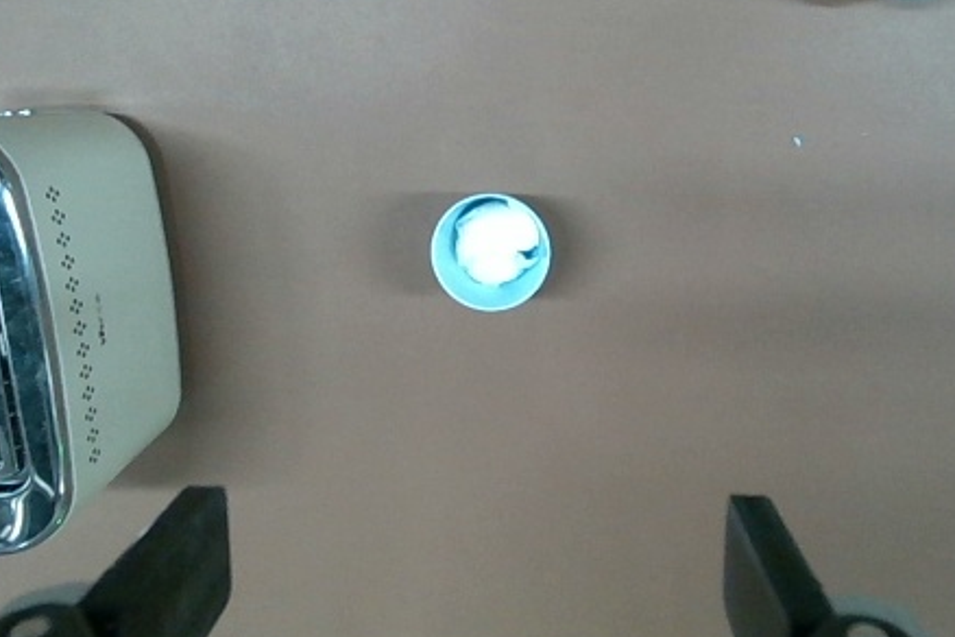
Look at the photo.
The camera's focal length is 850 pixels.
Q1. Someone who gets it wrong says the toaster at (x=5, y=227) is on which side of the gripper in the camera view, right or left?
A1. right

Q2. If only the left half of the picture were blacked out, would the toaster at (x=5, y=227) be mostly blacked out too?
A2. yes

